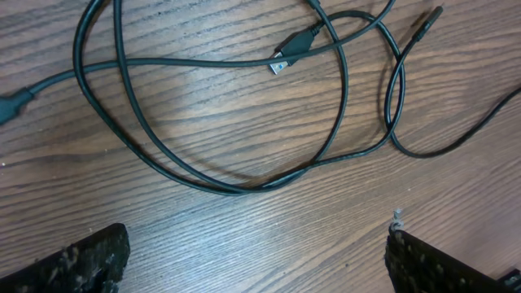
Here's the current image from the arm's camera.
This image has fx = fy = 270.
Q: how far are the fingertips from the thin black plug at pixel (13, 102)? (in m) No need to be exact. ~0.16 m
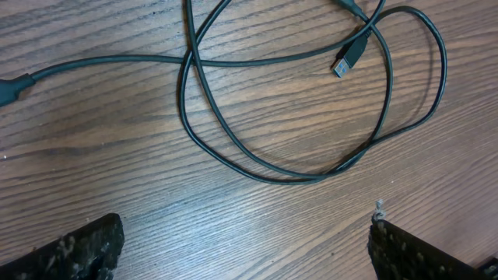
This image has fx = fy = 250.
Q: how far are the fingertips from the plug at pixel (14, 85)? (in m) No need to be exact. ~0.16 m
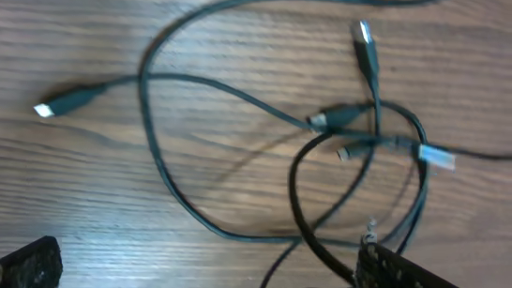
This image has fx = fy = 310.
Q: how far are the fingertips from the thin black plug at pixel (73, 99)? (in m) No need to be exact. ~0.13 m
